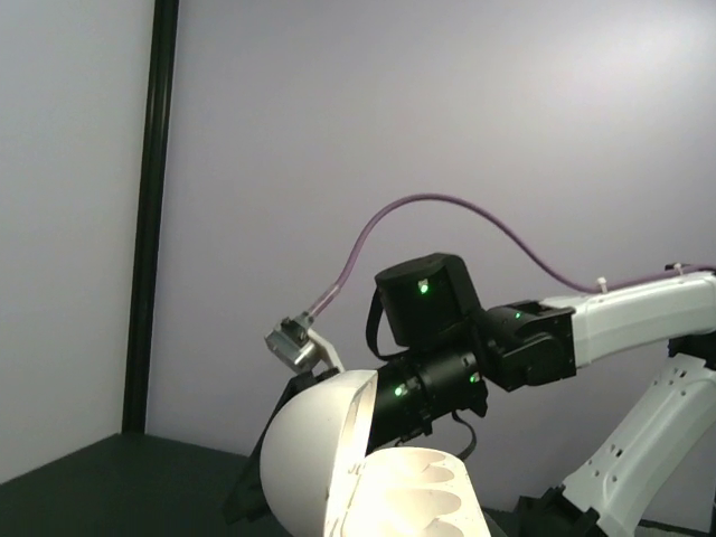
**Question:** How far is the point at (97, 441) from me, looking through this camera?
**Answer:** 88.7 centimeters

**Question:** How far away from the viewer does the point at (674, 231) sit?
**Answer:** 68.7 centimeters

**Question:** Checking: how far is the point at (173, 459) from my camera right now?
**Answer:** 83.8 centimeters

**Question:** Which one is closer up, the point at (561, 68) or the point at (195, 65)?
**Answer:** the point at (561, 68)

